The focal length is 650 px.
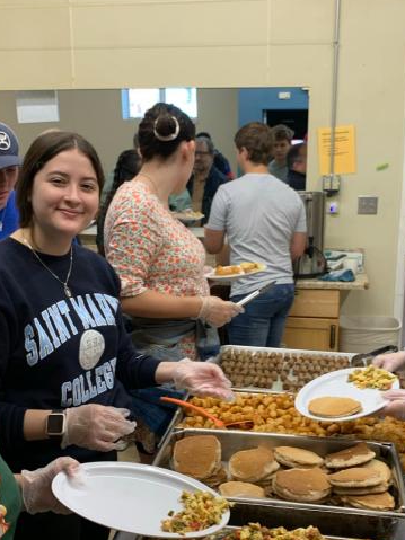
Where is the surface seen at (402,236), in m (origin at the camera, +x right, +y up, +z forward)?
(1.32, 0.22, 4.32)

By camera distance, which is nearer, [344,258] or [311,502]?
[311,502]

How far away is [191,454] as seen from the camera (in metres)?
1.52

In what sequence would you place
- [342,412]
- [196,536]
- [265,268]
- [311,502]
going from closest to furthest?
1. [196,536]
2. [311,502]
3. [342,412]
4. [265,268]

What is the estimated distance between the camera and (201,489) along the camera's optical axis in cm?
131

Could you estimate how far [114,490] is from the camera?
129 centimetres

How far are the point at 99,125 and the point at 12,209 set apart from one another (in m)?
2.20

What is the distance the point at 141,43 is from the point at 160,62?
17 centimetres

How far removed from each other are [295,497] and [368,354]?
86cm

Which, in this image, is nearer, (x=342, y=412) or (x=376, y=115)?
(x=342, y=412)

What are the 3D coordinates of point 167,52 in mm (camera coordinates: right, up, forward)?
(-225, 1407, 4369)

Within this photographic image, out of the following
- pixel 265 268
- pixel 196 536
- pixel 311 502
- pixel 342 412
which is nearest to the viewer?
pixel 196 536

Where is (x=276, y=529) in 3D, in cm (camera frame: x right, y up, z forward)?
(15, -51, 124)

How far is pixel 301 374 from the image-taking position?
2317 mm

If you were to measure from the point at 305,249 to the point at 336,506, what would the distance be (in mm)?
2658

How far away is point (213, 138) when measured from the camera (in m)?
4.58

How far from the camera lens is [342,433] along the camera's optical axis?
5.45ft

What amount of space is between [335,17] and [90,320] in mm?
3250

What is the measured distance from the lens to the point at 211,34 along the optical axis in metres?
4.30

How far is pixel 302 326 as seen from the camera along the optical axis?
3.98m

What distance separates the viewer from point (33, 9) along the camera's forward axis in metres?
4.43

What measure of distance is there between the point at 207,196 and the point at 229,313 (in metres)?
2.39

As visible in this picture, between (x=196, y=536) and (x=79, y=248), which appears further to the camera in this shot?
(x=79, y=248)
